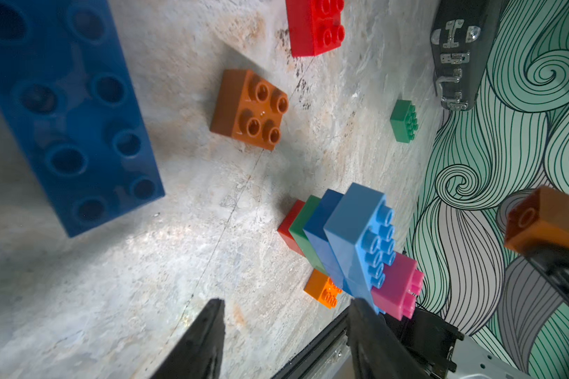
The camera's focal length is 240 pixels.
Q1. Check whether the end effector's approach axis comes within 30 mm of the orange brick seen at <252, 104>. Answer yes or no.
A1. no

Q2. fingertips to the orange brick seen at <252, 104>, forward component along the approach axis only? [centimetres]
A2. 6.0 cm

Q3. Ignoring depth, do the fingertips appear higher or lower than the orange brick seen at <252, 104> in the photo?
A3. lower

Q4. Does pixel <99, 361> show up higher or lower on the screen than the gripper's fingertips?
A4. lower

